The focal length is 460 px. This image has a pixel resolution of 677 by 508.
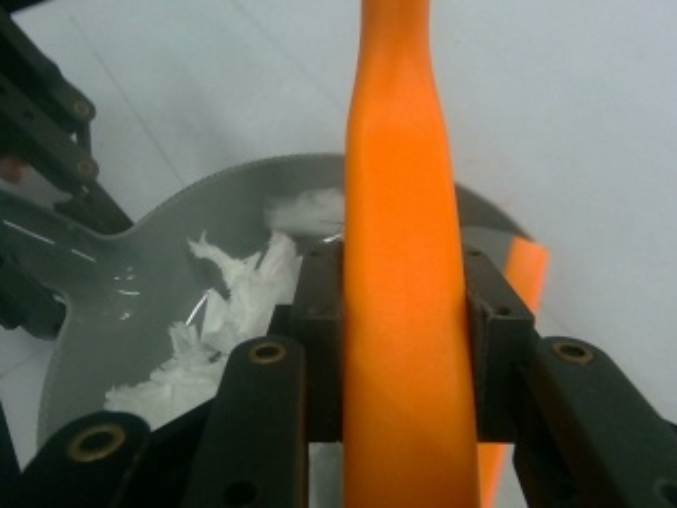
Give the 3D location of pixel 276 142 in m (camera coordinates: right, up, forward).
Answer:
(-0.033, 0.059, 0.246)

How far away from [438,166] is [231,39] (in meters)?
0.242

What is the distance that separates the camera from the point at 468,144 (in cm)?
23.4

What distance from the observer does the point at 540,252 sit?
18.4 centimetres

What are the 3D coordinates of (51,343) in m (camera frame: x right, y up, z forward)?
(-0.122, -0.039, 0.199)

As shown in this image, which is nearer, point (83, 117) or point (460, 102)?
point (83, 117)

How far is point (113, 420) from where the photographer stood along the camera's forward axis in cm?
6.1

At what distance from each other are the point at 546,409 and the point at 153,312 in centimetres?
15.2

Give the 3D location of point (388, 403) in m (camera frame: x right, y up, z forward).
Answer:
(0.008, -0.025, 0.076)

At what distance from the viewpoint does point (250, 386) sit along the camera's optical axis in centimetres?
6.4

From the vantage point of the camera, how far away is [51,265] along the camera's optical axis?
16.4 cm

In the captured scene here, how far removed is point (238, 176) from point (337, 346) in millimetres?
119

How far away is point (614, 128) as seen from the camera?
0.231m

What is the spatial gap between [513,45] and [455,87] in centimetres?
4.9

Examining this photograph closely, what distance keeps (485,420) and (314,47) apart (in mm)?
257

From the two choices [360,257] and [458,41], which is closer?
[360,257]

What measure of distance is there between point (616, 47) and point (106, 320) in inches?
11.68

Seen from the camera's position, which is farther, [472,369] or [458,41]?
[458,41]

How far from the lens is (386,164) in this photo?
96mm

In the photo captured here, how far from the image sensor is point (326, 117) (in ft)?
0.827

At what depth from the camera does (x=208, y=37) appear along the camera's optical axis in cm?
29.2

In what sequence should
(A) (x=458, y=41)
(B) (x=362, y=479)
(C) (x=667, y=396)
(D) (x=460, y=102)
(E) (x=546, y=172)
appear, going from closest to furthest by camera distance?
(B) (x=362, y=479)
(C) (x=667, y=396)
(E) (x=546, y=172)
(D) (x=460, y=102)
(A) (x=458, y=41)

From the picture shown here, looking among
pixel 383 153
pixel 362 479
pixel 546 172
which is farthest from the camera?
pixel 546 172
